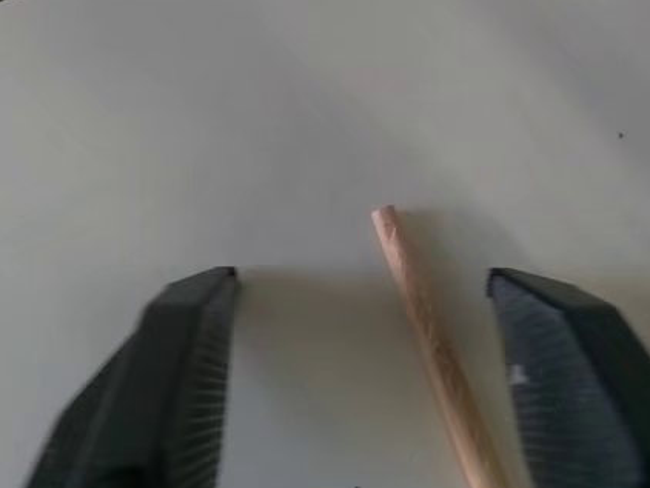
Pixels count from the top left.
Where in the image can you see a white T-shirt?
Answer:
I can't see the white T-shirt here.
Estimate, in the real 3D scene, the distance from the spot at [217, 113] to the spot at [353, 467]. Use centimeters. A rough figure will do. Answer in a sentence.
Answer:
The direct distance between the spot at [217, 113] and the spot at [353, 467] works out to 7 centimetres.
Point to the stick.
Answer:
[447, 379]
